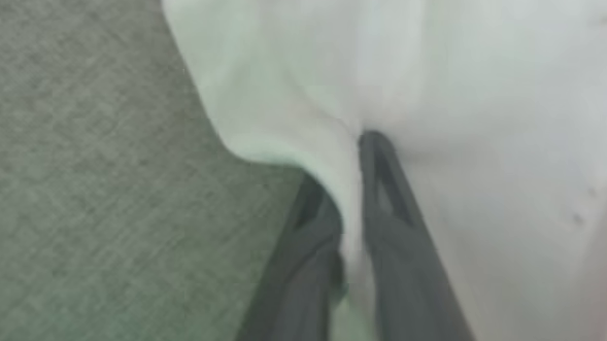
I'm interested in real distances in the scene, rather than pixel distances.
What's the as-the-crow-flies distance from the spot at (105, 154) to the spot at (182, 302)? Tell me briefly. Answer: It's about 3.1 cm.
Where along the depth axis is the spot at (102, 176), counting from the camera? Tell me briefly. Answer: Looks like 9.9 cm.
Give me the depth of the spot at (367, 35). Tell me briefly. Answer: Approximately 9.3 cm.
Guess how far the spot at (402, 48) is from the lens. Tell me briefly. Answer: The spot at (402, 48) sits about 9.3 cm away.
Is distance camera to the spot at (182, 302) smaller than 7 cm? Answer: No.
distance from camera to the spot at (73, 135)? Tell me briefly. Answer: About 9.8 cm from the camera.
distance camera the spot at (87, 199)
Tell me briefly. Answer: Looks like 9.9 cm.
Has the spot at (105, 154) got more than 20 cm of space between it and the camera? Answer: No.
